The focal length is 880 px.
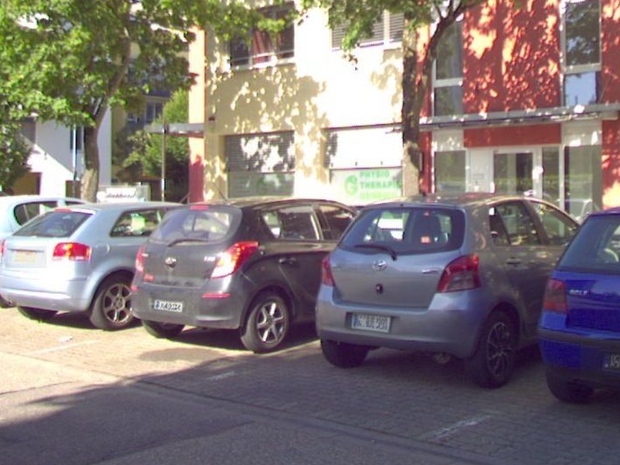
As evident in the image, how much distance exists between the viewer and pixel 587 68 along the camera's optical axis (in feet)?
62.0

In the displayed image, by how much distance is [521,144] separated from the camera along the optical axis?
1811 cm

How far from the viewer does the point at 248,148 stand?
24.5 metres

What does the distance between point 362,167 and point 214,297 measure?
13.8m

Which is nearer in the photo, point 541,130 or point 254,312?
point 254,312

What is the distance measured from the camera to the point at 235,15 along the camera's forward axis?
68.5 feet

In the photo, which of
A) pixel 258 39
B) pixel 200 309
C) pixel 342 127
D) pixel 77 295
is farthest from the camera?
pixel 258 39

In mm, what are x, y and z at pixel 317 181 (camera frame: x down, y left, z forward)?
(-1294, -222, 22620)

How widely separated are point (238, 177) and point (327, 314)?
17499 mm

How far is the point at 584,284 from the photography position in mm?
5765

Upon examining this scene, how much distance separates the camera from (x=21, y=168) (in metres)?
46.6

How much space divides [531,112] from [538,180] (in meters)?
1.40

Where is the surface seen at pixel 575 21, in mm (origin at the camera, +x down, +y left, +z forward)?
(-4542, -5892, 19092)

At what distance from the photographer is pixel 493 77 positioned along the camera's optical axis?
1848 cm

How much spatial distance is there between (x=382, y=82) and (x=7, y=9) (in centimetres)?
865

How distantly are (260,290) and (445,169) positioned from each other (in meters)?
12.6

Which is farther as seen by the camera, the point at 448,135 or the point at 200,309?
the point at 448,135

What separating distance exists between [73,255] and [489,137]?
11.1 meters

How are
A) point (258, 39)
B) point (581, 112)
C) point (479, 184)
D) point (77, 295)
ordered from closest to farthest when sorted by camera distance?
point (77, 295)
point (581, 112)
point (479, 184)
point (258, 39)

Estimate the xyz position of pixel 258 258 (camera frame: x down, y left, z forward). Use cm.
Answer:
(25, 50, 858)

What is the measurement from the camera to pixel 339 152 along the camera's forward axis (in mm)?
22322

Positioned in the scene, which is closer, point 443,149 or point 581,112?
point 581,112

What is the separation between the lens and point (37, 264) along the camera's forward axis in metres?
9.89
